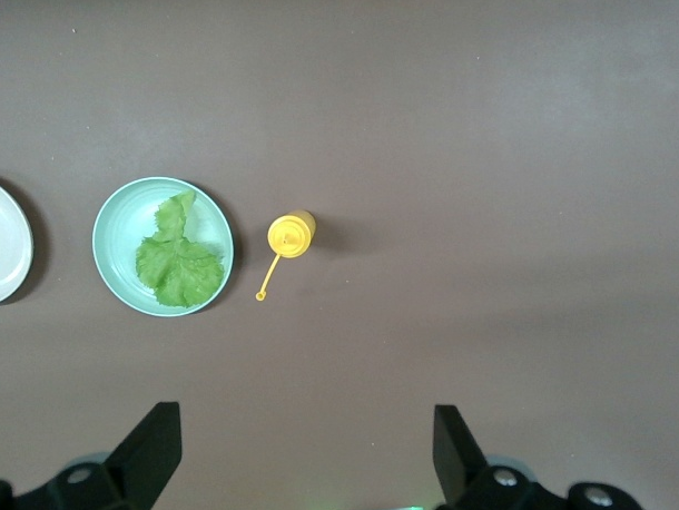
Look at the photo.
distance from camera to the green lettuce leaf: 614 millimetres
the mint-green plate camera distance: 610 millimetres
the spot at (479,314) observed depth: 639 millimetres
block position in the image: No block in this image
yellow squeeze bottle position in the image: (291,234)
